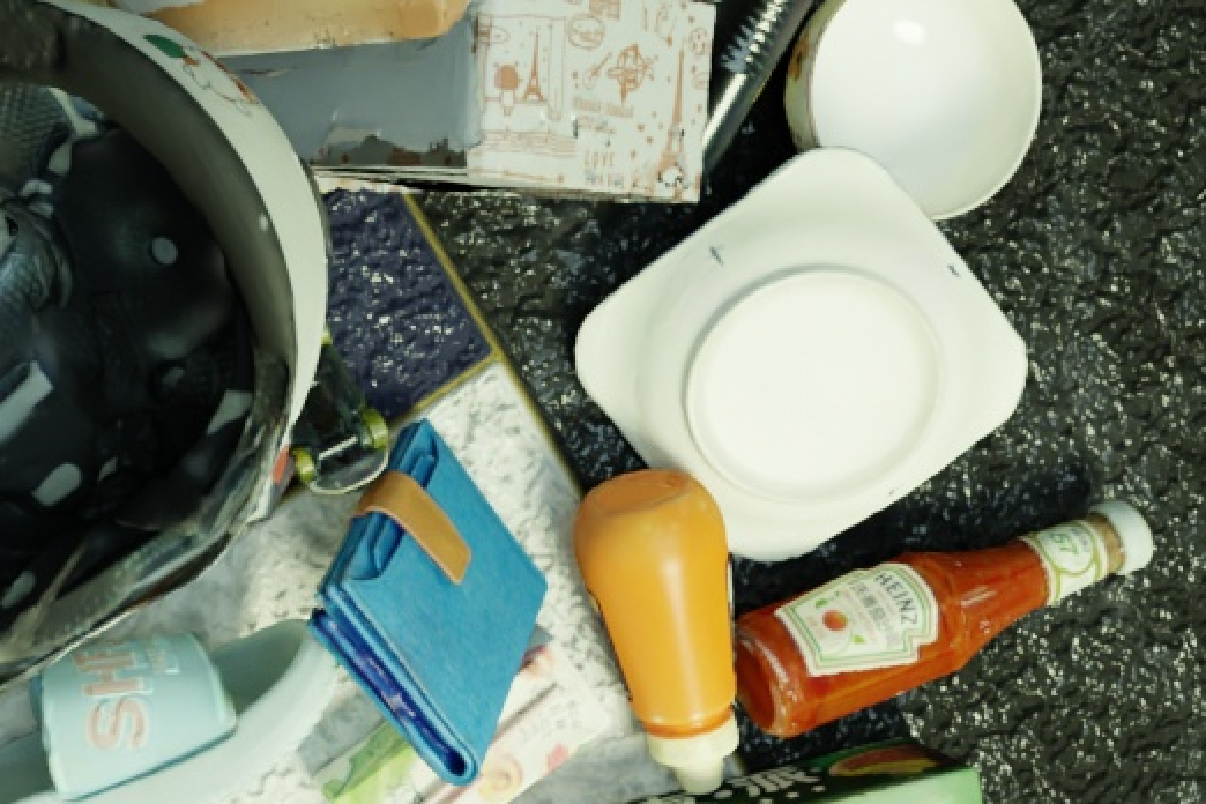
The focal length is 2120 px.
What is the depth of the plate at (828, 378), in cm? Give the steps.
Edge pixels: (649, 467), (948, 241)
True size: about 16.3 cm
Size in the image = sqrt((948 - 649)^2 + (467 - 241)^2) = 375 px
Depth = focal length * true size / size in the image = 2120 * 16.3 / 375 = 92.1 cm
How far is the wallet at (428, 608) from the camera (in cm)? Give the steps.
Edge pixels: (414, 423), (467, 783)
True size: about 15.1 cm
Size in the image = sqrt((467 - 414)^2 + (783 - 423)^2) = 364 px
Depth = focal length * true size / size in the image = 2120 * 15.1 / 364 = 87.9 cm
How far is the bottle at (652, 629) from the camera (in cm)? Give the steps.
Edge pixels: (613, 478), (717, 788)
True size: about 14.5 cm
Size in the image = sqrt((717 - 613)^2 + (788 - 478)^2) = 327 px
Depth = focal length * true size / size in the image = 2120 * 14.5 / 327 = 94.0 cm
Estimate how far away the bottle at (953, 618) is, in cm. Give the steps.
Edge pixels: (737, 689), (1147, 525)
True size: about 20.3 cm
Size in the image = sqrt((1147 - 737)^2 + (689 - 525)^2) = 442 px
Depth = focal length * true size / size in the image = 2120 * 20.3 / 442 = 97.4 cm
